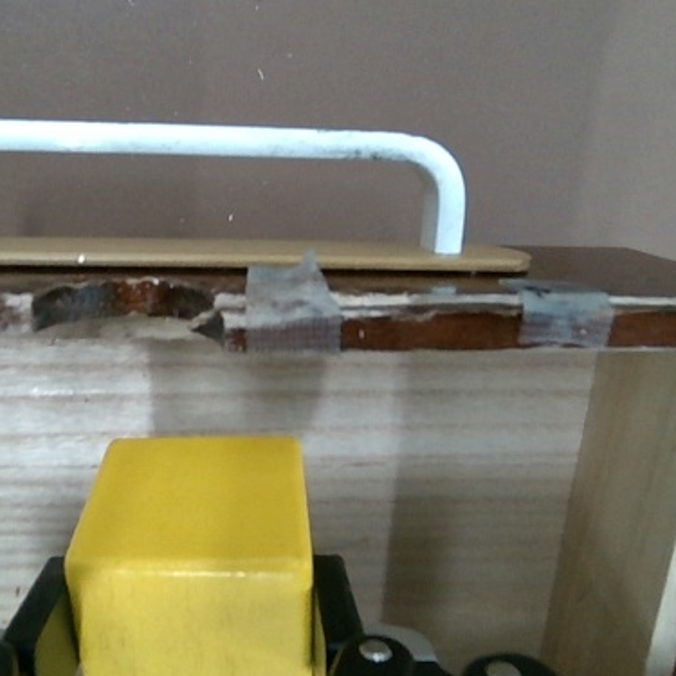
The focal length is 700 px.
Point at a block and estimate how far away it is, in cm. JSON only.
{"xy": [191, 584], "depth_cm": 13.3}
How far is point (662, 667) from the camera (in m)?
0.21
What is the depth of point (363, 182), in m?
0.33
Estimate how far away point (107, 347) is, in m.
0.21
